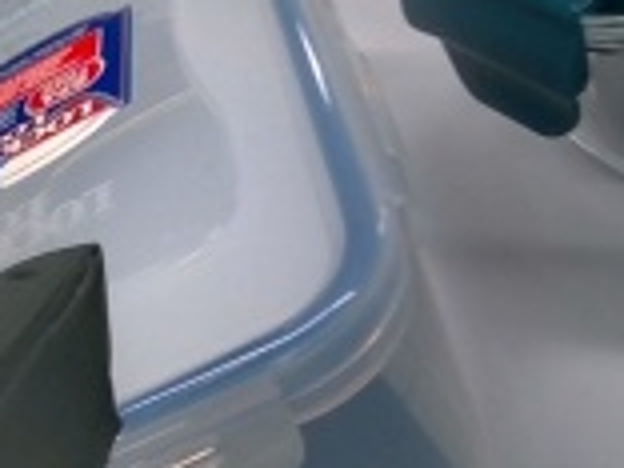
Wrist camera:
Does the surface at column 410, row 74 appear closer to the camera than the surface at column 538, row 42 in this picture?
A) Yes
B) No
B)
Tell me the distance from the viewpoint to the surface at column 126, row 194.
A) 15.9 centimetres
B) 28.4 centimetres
A)
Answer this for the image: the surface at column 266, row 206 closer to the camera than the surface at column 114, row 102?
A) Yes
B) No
A)
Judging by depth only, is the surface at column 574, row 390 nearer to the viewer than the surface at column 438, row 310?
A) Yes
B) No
A)
